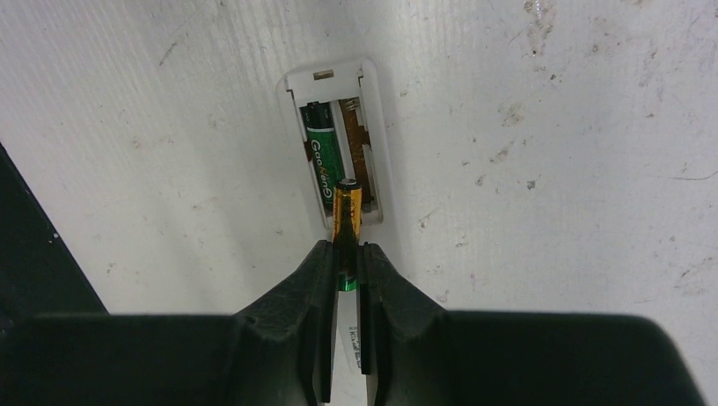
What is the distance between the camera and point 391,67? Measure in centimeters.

14.5 cm

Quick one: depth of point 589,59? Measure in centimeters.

14.3 cm

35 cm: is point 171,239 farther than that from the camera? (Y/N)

N

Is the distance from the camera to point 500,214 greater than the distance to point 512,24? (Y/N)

Y

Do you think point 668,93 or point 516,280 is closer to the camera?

point 668,93

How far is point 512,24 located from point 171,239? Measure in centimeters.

17.3 cm

